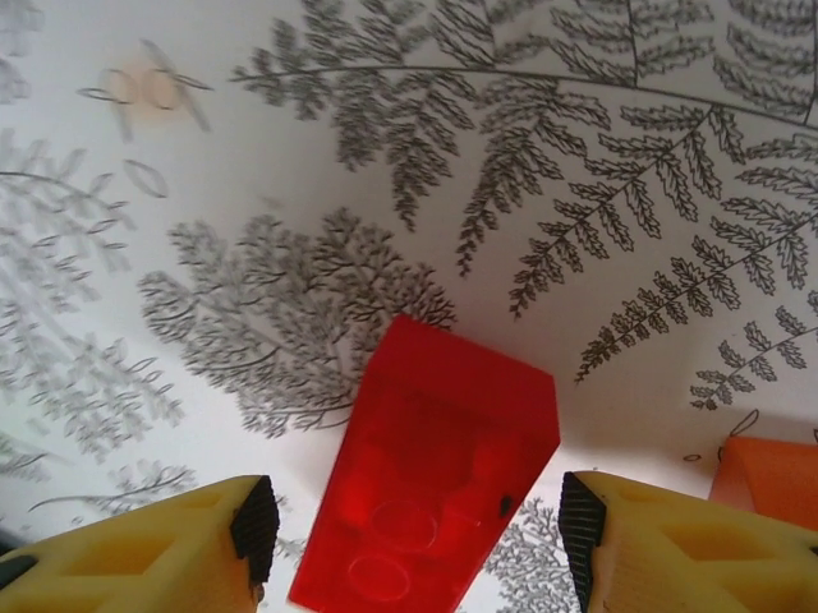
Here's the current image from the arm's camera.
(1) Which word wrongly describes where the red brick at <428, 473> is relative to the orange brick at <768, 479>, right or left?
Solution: right
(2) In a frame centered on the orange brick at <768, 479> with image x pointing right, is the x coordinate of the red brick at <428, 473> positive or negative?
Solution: negative
